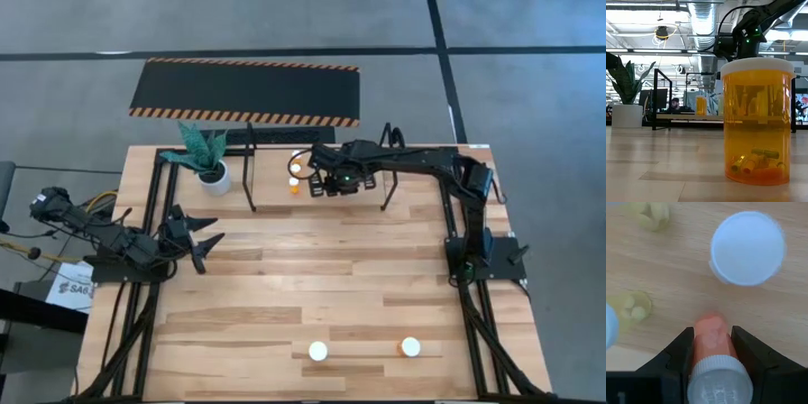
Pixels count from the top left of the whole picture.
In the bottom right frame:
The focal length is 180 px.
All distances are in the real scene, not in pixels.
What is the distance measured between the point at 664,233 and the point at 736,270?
3.47 inches

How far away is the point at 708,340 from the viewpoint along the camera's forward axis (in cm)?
9.1

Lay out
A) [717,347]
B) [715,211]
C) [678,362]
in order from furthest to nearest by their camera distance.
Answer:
1. [715,211]
2. [717,347]
3. [678,362]

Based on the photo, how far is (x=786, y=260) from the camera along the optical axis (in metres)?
0.134

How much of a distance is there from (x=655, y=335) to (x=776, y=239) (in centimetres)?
11.2

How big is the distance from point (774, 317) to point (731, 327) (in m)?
0.032

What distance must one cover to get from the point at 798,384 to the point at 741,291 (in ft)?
0.314

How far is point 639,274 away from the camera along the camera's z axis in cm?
13.7

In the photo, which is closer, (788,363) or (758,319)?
(788,363)

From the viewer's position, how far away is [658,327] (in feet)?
0.465

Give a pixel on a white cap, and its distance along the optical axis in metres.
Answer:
[747, 248], 0.067 metres

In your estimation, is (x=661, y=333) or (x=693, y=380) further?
(x=661, y=333)

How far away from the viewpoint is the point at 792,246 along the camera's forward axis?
0.435 ft

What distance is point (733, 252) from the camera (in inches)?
2.62

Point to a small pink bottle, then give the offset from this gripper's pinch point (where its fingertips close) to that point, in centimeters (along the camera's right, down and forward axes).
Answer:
[711,336], offset (0.0, -0.1, -1.3)

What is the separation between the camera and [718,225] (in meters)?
0.132

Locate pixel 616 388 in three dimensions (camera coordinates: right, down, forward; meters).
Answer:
(-0.017, 0.017, 0.033)

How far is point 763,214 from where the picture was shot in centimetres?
13.1

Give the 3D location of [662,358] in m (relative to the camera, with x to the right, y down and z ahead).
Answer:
(-0.016, 0.020, 0.065)
